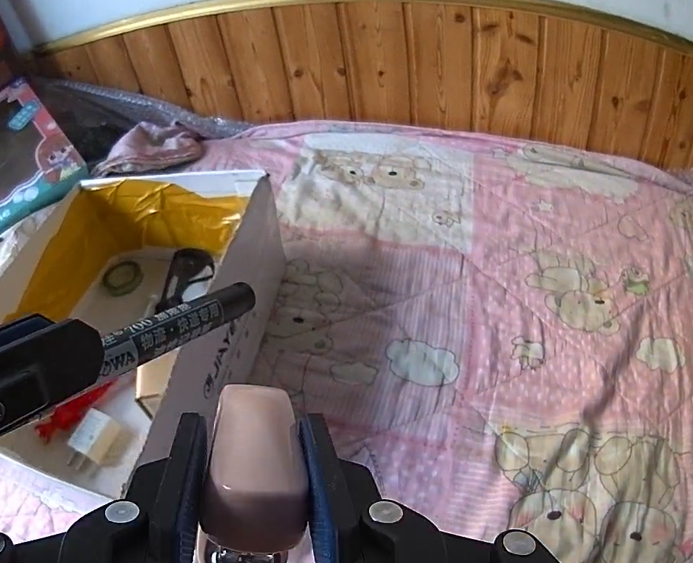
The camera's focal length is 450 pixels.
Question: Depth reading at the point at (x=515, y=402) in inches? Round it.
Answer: 14 inches

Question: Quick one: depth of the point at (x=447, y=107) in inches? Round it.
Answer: 24 inches

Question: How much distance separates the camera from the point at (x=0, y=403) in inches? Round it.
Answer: 3 inches

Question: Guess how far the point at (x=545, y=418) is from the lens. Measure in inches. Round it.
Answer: 13 inches

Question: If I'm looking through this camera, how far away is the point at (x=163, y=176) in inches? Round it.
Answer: 16 inches

